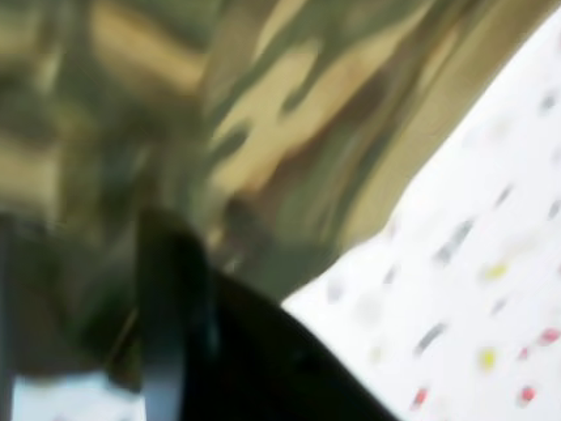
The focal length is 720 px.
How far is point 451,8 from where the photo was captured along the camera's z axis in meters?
0.227

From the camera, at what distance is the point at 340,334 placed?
24.3cm

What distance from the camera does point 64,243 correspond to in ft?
0.496

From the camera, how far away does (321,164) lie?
0.699 feet

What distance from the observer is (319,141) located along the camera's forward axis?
21.1 cm

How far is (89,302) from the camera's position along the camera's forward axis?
0.169 meters

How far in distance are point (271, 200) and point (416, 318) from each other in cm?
8.2

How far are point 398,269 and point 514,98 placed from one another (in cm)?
6.2

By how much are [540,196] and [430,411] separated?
8.2 centimetres

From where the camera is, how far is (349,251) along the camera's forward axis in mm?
232

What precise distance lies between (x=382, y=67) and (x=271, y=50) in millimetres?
43

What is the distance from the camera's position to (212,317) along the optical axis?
3.47 inches

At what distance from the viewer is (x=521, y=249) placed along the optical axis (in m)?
0.280

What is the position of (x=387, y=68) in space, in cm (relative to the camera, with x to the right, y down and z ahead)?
(2.7, -3.8, 21.8)

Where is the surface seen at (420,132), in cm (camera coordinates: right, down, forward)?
(3.8, -2.2, 23.1)

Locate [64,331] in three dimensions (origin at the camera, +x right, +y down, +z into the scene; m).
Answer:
(-0.055, 0.031, 0.177)
